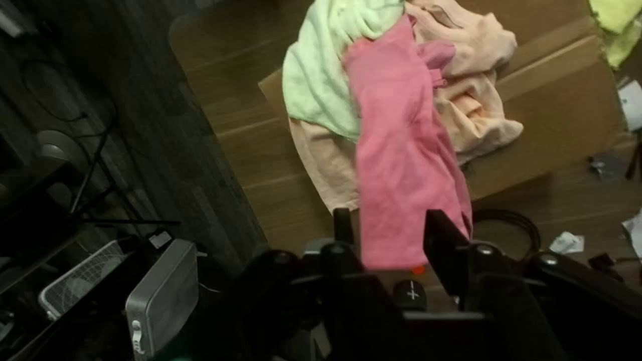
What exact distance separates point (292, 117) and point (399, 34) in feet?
0.732

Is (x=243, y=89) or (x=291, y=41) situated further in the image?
(x=243, y=89)

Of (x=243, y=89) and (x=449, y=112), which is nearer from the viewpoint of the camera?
(x=449, y=112)

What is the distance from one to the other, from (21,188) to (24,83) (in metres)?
0.544

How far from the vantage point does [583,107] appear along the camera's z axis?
0.543 meters

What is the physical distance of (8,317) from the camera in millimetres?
4071

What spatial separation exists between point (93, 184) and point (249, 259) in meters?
0.996

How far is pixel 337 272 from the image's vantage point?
11.1cm

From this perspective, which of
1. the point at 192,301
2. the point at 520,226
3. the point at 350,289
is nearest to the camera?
the point at 350,289

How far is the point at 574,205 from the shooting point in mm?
922

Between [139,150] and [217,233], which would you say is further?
[217,233]

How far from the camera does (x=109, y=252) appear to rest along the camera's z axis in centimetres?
240.6

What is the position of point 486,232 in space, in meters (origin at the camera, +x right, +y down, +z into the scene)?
(0.447, 0.139, 1.007)

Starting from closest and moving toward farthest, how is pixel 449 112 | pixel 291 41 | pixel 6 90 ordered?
1. pixel 449 112
2. pixel 291 41
3. pixel 6 90

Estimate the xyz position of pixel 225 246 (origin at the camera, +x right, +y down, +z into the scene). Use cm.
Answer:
(-59.0, 39.1, 223.6)

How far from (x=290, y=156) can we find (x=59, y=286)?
2053 mm

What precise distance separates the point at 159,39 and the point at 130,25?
0.143 m

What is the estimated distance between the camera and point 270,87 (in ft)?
1.998

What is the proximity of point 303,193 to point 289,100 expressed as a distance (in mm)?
465

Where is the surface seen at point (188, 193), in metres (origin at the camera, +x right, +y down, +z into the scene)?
(-0.759, 0.065, 2.082)

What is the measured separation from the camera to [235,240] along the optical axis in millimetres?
2198

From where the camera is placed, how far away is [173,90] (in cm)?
177.6

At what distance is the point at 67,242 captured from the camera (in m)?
1.964
